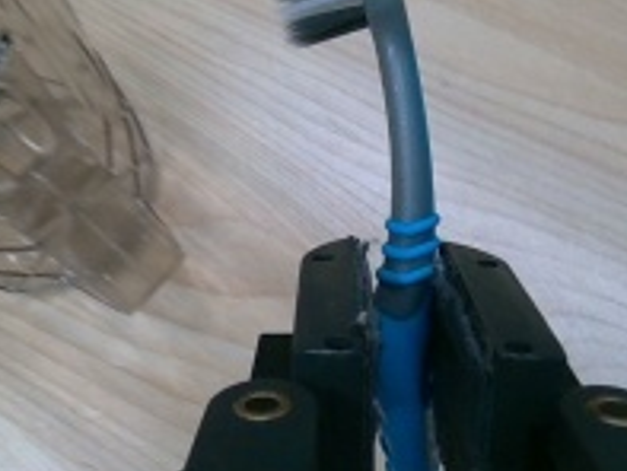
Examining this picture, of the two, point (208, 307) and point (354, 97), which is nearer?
point (208, 307)

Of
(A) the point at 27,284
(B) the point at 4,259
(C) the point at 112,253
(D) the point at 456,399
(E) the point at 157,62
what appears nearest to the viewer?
(D) the point at 456,399

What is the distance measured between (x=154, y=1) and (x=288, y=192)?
0.298 ft

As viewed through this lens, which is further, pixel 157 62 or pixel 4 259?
pixel 157 62

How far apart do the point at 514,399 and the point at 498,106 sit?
6.07 inches

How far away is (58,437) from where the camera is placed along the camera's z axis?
0.192 metres

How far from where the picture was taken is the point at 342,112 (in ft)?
0.722

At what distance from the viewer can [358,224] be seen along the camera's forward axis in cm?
20.4

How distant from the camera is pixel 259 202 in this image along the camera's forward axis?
21.2 centimetres

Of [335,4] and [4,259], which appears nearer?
[335,4]

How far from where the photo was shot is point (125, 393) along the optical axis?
0.194 meters

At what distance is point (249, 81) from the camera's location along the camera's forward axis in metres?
0.229

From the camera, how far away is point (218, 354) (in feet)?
0.639

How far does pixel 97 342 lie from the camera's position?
7.95 inches

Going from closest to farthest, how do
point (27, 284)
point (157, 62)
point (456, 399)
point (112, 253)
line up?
point (456, 399) → point (112, 253) → point (27, 284) → point (157, 62)

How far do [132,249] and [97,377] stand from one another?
0.181 feet

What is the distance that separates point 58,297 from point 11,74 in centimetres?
8.9

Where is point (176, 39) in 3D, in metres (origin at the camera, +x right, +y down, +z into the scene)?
(-0.046, -0.066, 0.240)

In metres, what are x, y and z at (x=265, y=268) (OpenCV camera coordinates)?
(-0.014, 0.010, 0.203)

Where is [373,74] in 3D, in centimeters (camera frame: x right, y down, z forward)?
(2.0, -5.1, 22.4)

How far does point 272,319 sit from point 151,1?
0.125m

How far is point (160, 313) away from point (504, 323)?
0.456ft

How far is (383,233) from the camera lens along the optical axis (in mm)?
201
